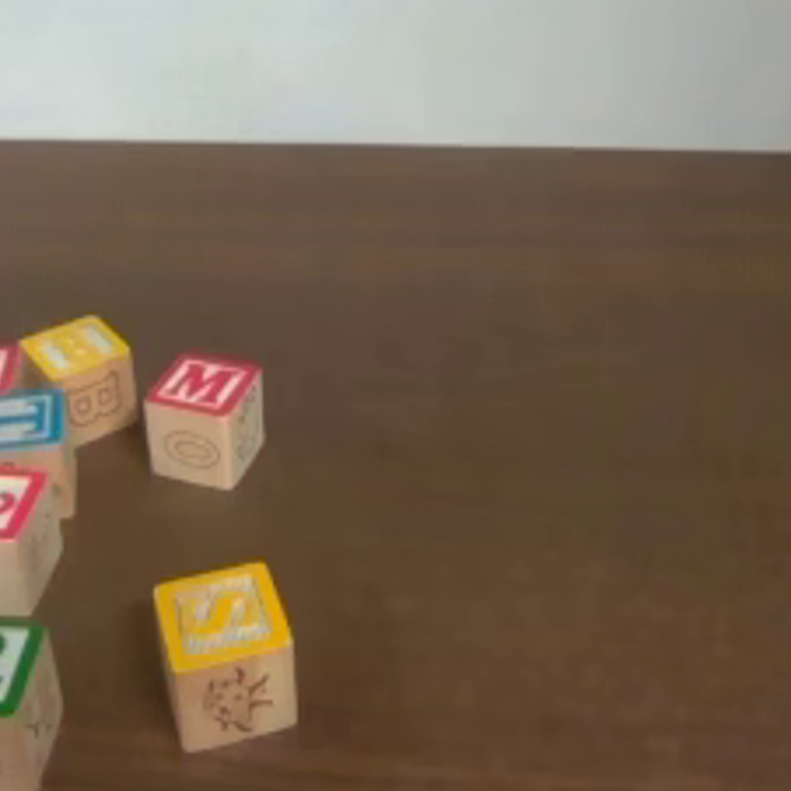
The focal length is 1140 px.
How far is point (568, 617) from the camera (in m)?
0.33
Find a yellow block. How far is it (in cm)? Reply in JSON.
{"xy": [222, 614], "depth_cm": 28.9}
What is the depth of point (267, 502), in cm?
37.1
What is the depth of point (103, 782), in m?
0.28
